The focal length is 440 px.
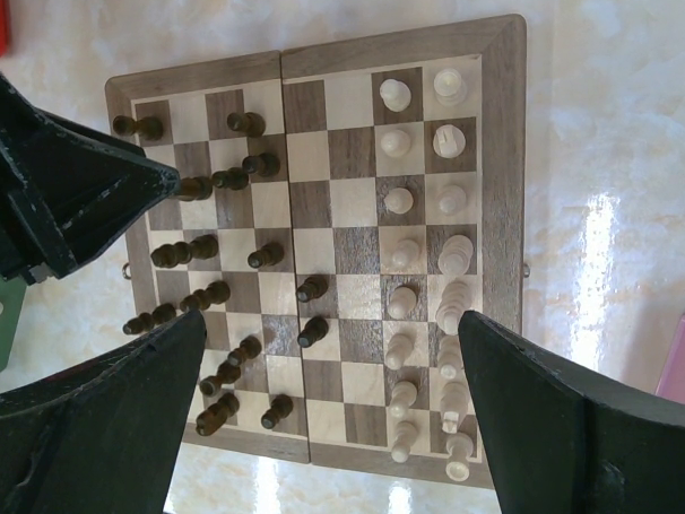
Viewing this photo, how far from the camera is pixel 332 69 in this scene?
270 mm

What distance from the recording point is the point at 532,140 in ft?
0.875

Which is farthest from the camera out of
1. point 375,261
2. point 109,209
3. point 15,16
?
point 15,16

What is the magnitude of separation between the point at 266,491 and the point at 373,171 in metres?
0.289

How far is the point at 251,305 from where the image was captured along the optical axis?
1.042ft

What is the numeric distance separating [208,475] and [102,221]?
10.76 inches

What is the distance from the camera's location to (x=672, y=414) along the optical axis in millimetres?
69

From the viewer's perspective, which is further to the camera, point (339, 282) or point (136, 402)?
point (339, 282)

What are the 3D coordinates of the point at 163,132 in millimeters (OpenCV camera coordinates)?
(-128, -89, 315)

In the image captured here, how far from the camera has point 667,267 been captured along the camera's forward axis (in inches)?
10.10

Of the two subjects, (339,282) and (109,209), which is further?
(339,282)

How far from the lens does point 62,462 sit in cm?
7.2

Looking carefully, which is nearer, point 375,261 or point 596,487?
point 596,487

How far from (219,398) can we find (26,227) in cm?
19.5

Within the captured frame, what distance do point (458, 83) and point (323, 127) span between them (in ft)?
0.294

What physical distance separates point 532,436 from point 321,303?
0.701ft

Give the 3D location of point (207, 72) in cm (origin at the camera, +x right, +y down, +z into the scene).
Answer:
(-9.1, -12.3, 29.6)

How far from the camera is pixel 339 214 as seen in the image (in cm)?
28.5

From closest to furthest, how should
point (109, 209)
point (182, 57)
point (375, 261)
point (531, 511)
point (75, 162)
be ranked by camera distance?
point (531, 511)
point (75, 162)
point (109, 209)
point (375, 261)
point (182, 57)

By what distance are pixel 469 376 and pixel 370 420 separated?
7.22 inches

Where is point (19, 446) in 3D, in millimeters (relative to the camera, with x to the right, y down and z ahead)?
(-46, 27, 62)

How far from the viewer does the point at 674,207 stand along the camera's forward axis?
0.822ft

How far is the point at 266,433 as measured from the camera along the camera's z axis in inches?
13.16
